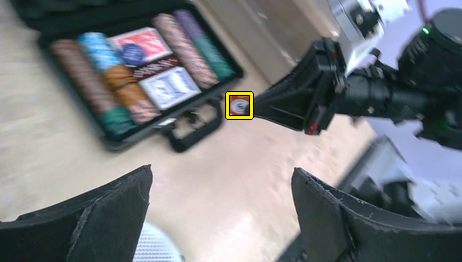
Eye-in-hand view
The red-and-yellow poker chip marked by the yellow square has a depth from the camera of 313 millimeters.
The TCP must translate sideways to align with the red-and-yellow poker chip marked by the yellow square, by 15 millimeters to the right.
